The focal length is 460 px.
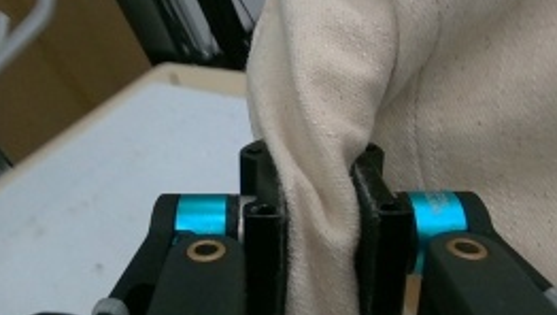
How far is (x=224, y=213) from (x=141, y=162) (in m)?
0.458

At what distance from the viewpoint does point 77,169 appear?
1.863ft

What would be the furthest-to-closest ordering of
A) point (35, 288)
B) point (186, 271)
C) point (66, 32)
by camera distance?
point (66, 32), point (35, 288), point (186, 271)

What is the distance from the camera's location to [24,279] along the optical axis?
16.57 inches

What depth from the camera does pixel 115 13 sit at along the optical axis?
6.727 feet

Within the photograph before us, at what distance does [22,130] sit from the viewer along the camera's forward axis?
197.3 cm

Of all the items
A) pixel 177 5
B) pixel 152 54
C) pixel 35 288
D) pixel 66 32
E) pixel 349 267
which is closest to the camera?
pixel 349 267

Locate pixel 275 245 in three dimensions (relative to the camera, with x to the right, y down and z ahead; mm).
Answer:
(-1, 16, 82)

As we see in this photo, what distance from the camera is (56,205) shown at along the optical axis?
0.515 meters

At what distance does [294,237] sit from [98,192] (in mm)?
463

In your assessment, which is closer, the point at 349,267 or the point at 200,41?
the point at 349,267

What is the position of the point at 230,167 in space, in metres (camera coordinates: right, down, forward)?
(-0.047, 0.009, 0.448)

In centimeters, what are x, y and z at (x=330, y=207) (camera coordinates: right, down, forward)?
(1.0, 1.0, 8.9)

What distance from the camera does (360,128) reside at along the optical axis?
0.313ft

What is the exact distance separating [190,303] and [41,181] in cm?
59.3

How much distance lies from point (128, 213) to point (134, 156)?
0.358ft

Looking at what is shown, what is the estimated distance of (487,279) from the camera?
0.065m

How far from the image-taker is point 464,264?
6.9 cm

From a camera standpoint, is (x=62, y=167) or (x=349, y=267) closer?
(x=349, y=267)

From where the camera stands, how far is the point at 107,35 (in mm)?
2053

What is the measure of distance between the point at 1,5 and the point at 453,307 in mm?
2152

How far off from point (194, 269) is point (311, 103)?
4.2 centimetres

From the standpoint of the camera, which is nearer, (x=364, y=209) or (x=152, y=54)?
(x=364, y=209)
